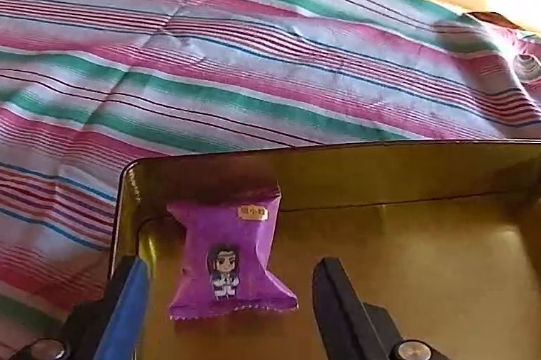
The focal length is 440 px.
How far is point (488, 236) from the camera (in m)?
0.230
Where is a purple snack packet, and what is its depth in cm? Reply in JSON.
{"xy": [228, 239], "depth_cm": 19.4}
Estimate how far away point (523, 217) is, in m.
0.237
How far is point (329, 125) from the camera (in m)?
0.282
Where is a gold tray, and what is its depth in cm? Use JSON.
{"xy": [497, 252], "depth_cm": 22.3}
